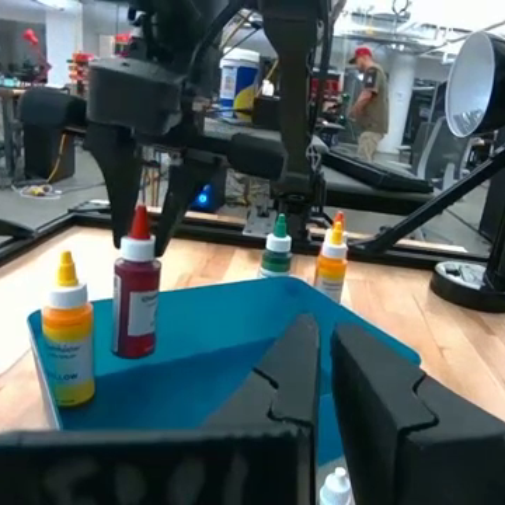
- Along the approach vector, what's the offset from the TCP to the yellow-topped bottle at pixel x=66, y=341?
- Ignoring sideways offset, the yellow-topped bottle at pixel x=66, y=341 is ahead of the fingertips along the tool axis by 0.207 metres.
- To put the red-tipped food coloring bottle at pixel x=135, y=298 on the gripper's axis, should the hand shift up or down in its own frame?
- In the gripper's frame, the vertical direction toward the red-tipped food coloring bottle at pixel x=135, y=298 is down.
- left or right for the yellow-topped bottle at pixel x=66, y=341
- The side of the gripper that the yellow-topped bottle at pixel x=66, y=341 is on is the left.
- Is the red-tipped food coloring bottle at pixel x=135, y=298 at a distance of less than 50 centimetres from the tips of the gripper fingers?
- Yes.
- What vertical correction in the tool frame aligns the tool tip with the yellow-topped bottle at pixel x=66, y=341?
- In the tool frame, the vertical correction needed to align with the yellow-topped bottle at pixel x=66, y=341 is 0.124 metres down.
